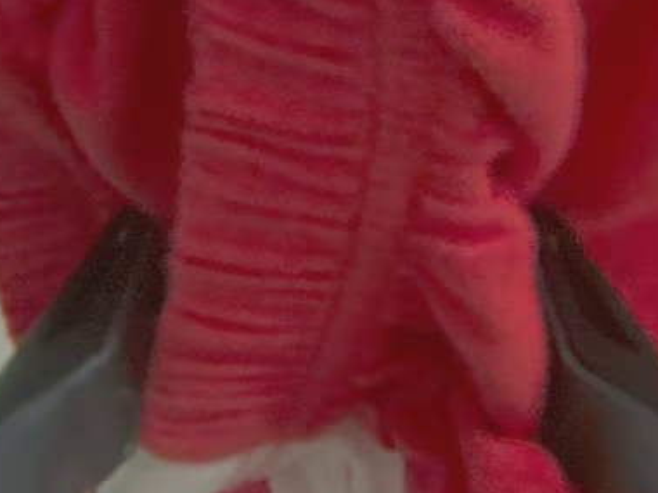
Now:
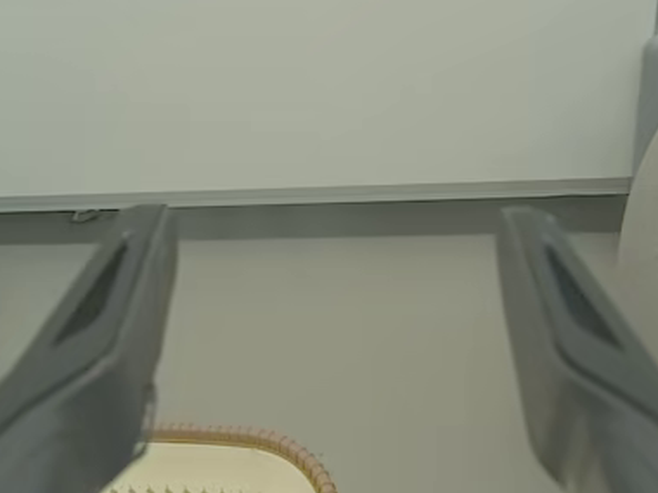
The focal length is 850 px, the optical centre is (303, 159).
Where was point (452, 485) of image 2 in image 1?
out of view
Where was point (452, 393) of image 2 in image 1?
out of view
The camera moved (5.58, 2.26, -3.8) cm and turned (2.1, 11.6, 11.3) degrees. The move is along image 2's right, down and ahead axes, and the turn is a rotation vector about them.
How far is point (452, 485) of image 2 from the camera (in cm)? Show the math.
Same point in image 1: out of view, so can't triangulate
Estimated depth ≈ 65.3 cm
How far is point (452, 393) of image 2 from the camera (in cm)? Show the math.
Same point in image 1: out of view, so can't triangulate
Estimated depth ≈ 73.7 cm
